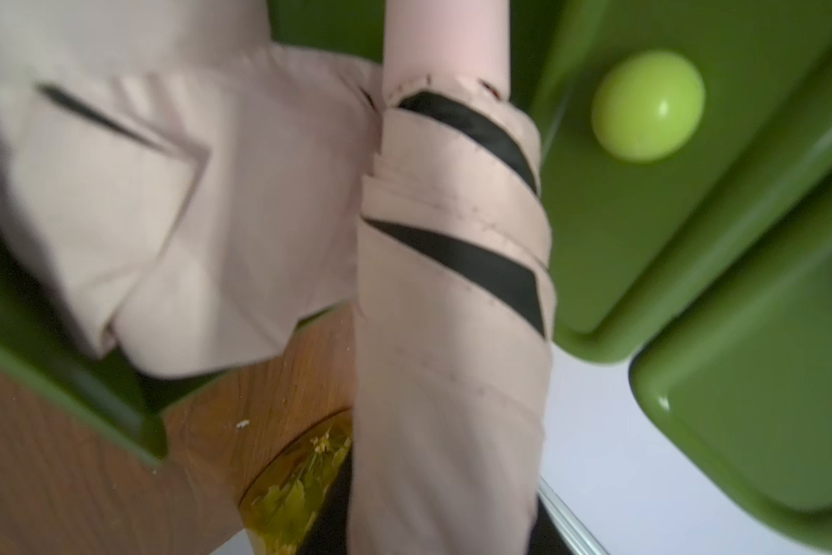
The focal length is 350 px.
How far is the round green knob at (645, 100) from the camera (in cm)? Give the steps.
Physical size ≈ 2.3 cm
Edge pixels: (625, 60), (672, 153)
Apparent size = √((672 − 625)² + (153 − 60)²) = 104 px
Depth = focal length × physical size / apparent size = 350 × 2.3 / 104 = 7.7 cm
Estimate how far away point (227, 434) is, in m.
0.286
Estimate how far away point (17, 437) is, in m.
0.156
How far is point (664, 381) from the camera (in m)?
0.121
